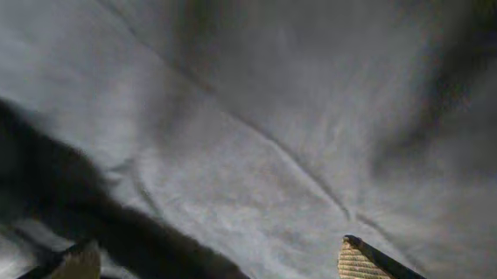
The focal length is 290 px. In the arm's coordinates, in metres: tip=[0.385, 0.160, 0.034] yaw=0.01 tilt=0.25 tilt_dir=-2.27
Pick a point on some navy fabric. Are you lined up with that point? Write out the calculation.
Navy fabric: pixel (271, 131)
Where the gripper would land: (233, 173)
Error right in the image ≈ 0.015 m
Error up in the image ≈ 0.025 m
Image right, in the arm's axes = (cos(yaw), sin(yaw)) = (cos(0.01), sin(0.01)) = (1.000, 0.010)
Image up, in the arm's axes = (-sin(yaw), cos(yaw)) = (-0.010, 1.000)
Move = error right · image right + error up · image up = 0.015 · (1.000, 0.010) + 0.025 · (-0.010, 1.000) = (0.015, 0.025) m
Target = tip + move = (0.385, 0.160) + (0.015, 0.025) = (0.400, 0.185) m
Distance to move = √(0.015² + 0.025²) = 0.029 m
Lined up (within 0.02 m)? 0.029 ≥ 0.02, so no
